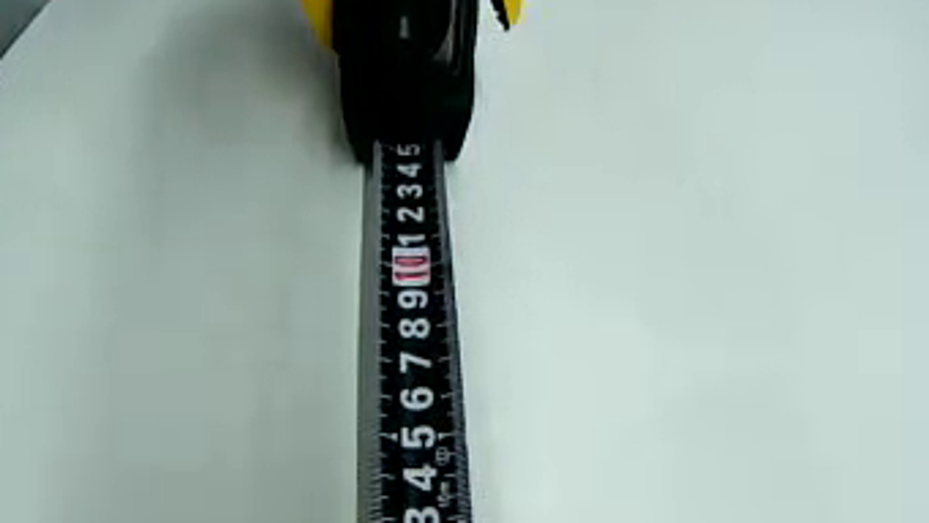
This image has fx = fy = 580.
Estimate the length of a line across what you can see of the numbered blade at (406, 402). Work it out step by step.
True size ≈ 2.4 cm
Endpoints: (360, 403), (461, 401)
Apparent size = √((461 − 360)² + (403 − 401)²) = 101 px
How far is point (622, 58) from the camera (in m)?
0.237
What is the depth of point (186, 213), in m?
0.188
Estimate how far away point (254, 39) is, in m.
0.242
